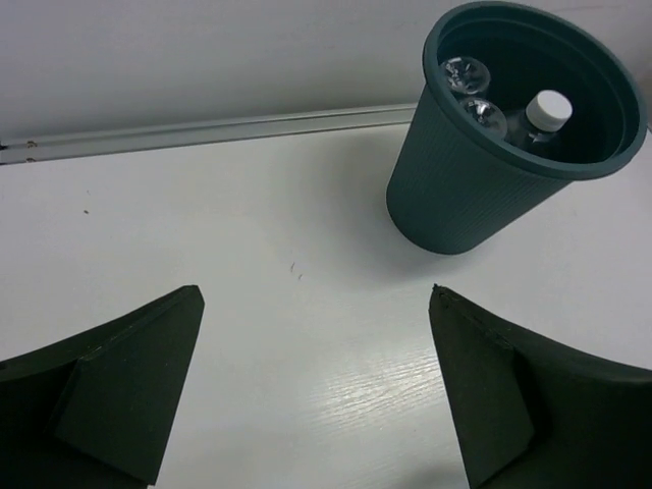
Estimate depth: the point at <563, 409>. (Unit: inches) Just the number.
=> 2.5
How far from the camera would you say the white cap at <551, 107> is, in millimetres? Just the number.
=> 398
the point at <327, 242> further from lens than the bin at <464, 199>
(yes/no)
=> Yes
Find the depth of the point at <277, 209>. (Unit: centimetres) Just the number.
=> 55.8
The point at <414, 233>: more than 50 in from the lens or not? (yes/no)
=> No
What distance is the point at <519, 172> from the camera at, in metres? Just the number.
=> 0.360
